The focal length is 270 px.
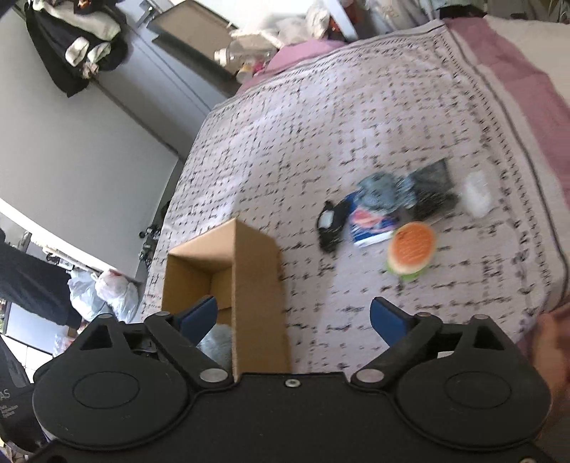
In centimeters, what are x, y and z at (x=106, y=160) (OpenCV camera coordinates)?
(-110.5, -44.5, 125.1)

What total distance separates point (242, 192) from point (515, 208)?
0.446m

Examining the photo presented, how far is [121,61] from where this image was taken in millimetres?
989

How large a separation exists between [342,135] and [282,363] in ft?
1.150

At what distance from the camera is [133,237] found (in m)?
1.396

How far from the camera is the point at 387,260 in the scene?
11.41 inches

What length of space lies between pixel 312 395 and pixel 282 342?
0.266 m

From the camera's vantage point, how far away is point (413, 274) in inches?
10.54

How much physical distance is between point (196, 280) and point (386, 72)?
523 mm

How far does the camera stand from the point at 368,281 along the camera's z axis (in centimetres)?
29.1

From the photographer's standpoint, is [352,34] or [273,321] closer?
[273,321]

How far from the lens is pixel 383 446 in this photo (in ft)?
0.114

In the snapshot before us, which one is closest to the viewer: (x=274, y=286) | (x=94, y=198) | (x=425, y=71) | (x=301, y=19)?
(x=274, y=286)

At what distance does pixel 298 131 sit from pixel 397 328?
0.465 m

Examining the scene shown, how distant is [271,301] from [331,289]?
0.073m

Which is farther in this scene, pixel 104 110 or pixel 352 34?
pixel 104 110

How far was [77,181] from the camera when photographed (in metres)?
1.077

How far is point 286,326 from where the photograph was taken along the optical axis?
32.3cm

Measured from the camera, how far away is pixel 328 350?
27.9 cm

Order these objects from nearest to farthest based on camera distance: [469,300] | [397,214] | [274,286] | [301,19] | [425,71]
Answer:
[469,300] < [397,214] < [274,286] < [425,71] < [301,19]

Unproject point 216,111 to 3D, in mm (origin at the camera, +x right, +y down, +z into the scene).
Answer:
(-245, -397, 765)

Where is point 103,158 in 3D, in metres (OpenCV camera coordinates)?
(-1.117, -0.453, 1.233)

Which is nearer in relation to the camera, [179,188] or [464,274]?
[464,274]
